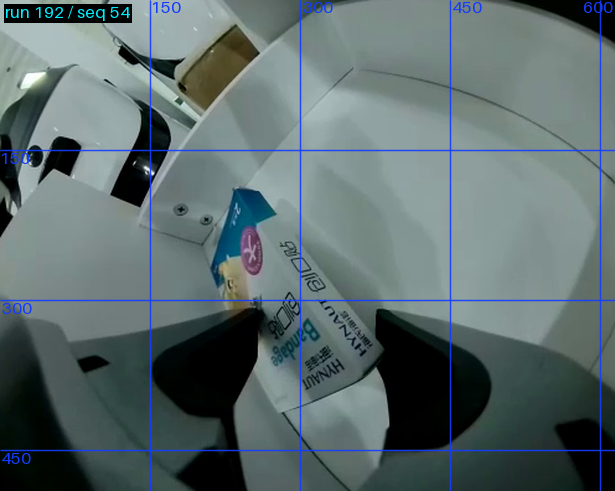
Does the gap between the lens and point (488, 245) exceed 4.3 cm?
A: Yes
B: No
A
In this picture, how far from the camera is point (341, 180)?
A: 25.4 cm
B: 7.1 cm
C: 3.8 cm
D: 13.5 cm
D
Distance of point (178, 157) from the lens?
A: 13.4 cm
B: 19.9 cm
A
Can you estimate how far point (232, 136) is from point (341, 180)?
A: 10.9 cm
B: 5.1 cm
A
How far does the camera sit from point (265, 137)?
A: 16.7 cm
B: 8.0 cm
A
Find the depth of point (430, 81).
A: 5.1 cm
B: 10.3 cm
B
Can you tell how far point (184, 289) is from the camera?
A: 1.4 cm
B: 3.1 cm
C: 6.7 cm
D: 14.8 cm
D
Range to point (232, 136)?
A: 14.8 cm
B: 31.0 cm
A
